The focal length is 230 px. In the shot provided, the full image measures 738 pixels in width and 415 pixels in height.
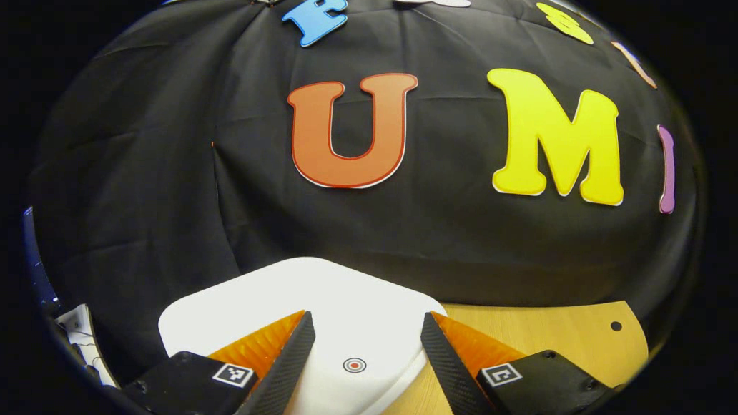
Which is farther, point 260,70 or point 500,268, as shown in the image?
point 260,70

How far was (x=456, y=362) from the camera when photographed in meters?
0.076

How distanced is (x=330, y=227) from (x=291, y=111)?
330mm

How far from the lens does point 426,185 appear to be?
41.4 centimetres

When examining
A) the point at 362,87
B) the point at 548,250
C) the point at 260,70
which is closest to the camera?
the point at 548,250

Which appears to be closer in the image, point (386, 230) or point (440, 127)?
point (440, 127)

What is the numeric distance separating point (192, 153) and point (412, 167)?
0.583 meters

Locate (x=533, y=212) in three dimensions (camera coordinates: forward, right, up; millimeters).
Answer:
(348, 306, -2)

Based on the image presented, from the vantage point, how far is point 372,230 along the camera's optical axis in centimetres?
46.3

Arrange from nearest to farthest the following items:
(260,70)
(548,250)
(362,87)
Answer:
(548,250)
(362,87)
(260,70)

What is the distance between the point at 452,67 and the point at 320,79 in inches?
11.59

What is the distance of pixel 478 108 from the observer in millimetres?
357

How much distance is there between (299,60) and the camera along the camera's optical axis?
0.469 meters

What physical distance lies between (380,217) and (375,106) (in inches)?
10.08

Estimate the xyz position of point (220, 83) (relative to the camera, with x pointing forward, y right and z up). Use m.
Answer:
(0.493, -0.453, 0.450)

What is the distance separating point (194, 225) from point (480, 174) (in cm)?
71.5

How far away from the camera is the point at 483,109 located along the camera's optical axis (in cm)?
35.4

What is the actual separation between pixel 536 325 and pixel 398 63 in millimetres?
737

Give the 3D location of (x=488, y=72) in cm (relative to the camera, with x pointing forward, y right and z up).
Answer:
(33.5, 23.1, 31.3)

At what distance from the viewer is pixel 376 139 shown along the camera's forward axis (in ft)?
1.418

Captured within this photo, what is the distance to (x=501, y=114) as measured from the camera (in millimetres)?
343

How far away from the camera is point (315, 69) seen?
1.502ft

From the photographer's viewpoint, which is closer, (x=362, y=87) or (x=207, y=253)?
(x=362, y=87)
